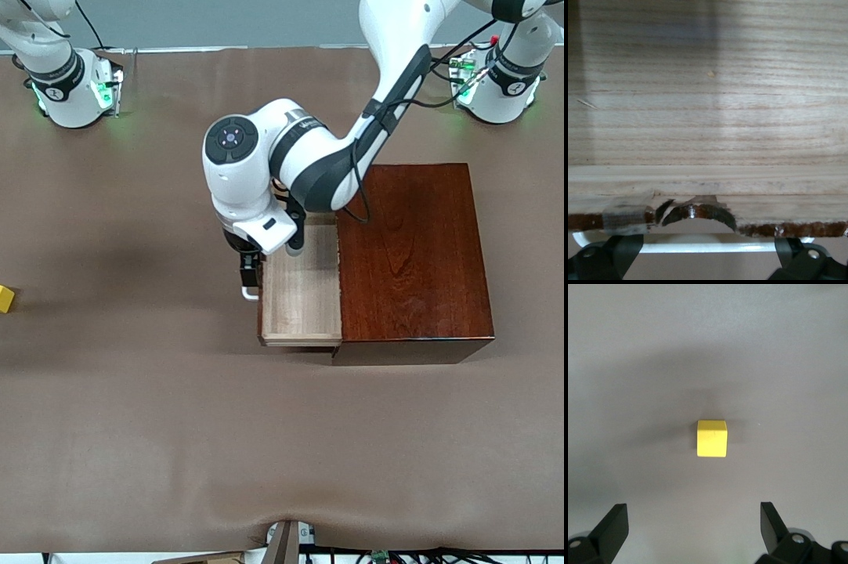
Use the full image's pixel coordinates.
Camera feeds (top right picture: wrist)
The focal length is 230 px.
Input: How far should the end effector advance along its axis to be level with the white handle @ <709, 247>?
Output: approx. 1.3 inches
